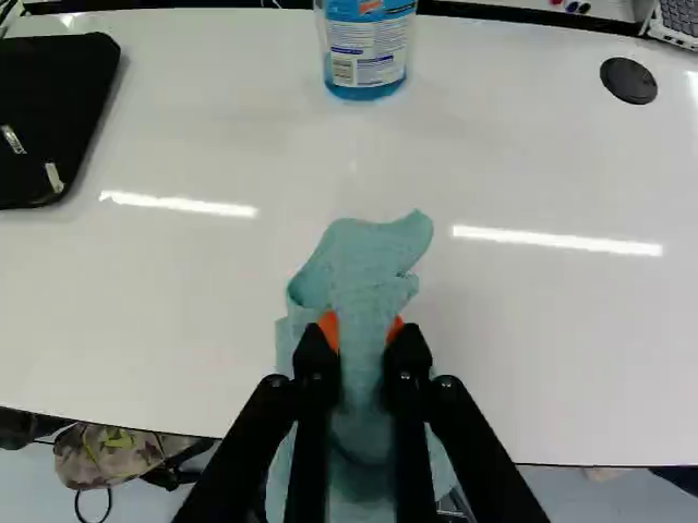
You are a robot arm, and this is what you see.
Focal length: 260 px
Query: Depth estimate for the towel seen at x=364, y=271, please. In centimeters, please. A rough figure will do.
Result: 14
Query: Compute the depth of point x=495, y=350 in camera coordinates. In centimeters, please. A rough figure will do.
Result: 28
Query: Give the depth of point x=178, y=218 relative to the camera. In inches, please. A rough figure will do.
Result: 12
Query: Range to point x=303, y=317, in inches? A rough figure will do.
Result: 6
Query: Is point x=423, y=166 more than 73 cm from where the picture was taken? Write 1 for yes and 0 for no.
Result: 0
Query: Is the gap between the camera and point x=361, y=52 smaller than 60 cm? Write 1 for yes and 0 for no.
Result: 1
